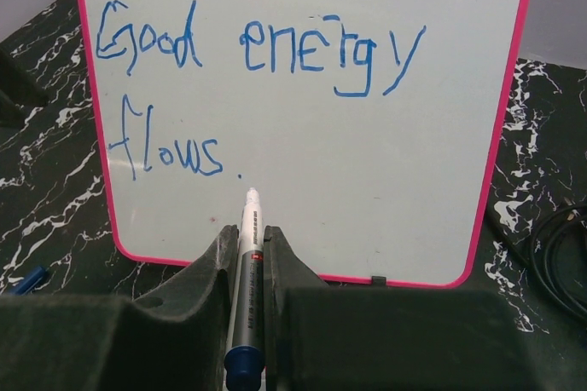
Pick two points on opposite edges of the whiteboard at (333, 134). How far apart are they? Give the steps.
Actual span ≈ 35.3 cm
Edge pixels: (98, 134), (499, 134)
Apparent span = 499 - 98 = 401 px
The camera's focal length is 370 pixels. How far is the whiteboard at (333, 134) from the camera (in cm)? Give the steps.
Distance from the camera = focal length × actual span / apparent span = 370 × 35.3 / 401 = 32.6 cm
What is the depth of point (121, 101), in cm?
34.3
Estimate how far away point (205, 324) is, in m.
0.07
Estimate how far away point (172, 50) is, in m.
0.32
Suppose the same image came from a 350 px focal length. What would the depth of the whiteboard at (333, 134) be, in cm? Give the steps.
Distance from the camera = focal length × actual span / apparent span = 350 × 35.3 / 401 = 30.8 cm
